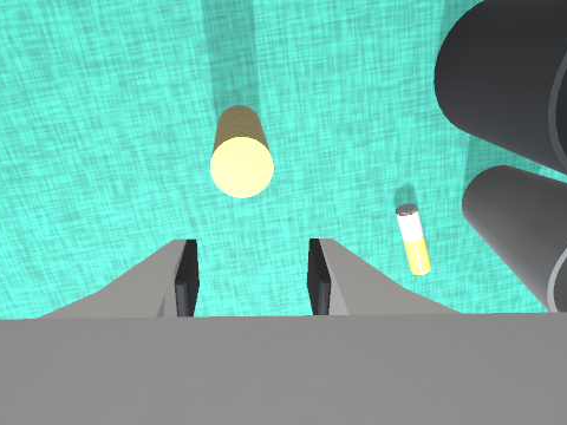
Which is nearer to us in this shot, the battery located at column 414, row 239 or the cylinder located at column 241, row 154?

The cylinder

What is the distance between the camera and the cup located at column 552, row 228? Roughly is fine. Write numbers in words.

Twenty-one centimetres

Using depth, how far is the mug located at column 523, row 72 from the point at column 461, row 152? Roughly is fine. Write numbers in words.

Ten centimetres

